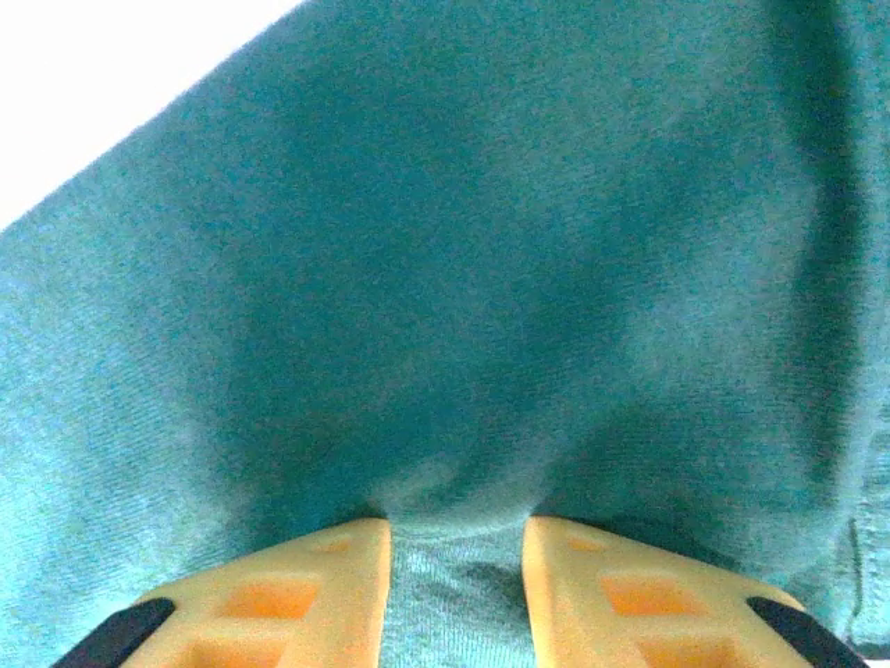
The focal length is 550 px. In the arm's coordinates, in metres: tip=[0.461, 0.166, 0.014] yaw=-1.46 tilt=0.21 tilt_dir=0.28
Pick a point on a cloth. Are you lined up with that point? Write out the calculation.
Cloth: pixel (452, 270)
Where the gripper would land: (455, 541)
Error right in the image ≈ 0.000 m
Error up in the image ≈ 0.046 m
Image right, in the arm's axes = (cos(yaw), sin(yaw)) = (cos(-1.46), sin(-1.46)) = (0.111, -0.994)
Image up, in the arm's axes = (-sin(yaw), cos(yaw)) = (0.994, 0.111)
Move = error right × image right + error up × image up = 0.000 × (0.111, -0.994) + 0.046 × (0.994, 0.111) = (0.046, 0.005) m
New position = tip + move = (0.461, 0.166) + (0.046, 0.005) = (0.507, 0.171) m
Distance to move = √(0.046² + 0.005²) = 0.046 m
Lined up (within 0.02 m)? 0.046 ≥ 0.02, so no
